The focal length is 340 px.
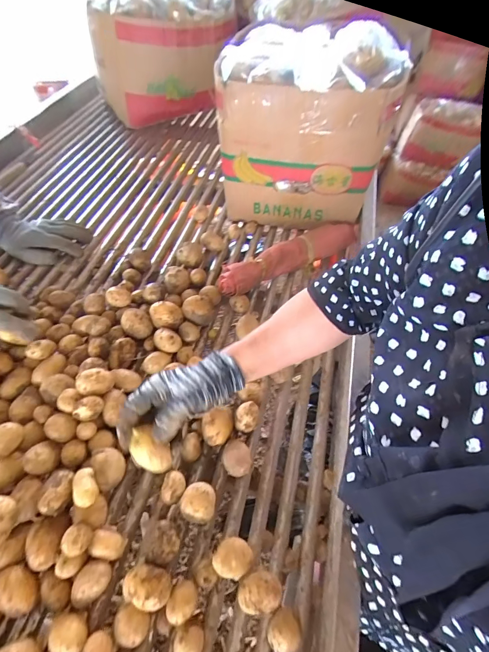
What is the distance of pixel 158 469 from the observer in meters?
0.359

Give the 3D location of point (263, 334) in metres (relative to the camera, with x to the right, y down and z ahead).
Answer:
(0.024, 0.010, 0.407)

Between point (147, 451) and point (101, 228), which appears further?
point (101, 228)

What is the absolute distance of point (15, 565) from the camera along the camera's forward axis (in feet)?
1.244

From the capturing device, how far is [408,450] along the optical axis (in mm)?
213

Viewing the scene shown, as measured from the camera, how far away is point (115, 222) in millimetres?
782

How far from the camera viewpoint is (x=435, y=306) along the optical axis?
0.220 m

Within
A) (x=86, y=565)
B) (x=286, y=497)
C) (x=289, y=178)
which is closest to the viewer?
(x=86, y=565)

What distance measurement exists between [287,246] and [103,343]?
14.17 inches

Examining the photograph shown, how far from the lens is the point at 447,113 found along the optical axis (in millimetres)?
1865

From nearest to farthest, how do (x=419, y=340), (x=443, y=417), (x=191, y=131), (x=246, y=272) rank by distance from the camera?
1. (x=443, y=417)
2. (x=419, y=340)
3. (x=246, y=272)
4. (x=191, y=131)

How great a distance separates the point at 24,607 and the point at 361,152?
762mm

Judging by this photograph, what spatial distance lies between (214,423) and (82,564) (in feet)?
0.679

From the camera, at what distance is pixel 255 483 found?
17.73 inches

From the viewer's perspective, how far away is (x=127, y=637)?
33.8cm

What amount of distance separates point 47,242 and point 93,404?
41.3 centimetres

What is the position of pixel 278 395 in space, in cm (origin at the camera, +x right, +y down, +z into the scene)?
(5.2, 10.6, 51.1)

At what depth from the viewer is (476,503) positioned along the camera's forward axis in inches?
6.32

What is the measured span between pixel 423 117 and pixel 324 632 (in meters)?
2.355

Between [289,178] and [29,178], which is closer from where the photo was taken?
[289,178]

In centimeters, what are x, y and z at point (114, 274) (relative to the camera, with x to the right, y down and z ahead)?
(-25.9, -10.2, 66.7)

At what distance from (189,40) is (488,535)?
113.5 centimetres

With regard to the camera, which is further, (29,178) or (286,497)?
(29,178)
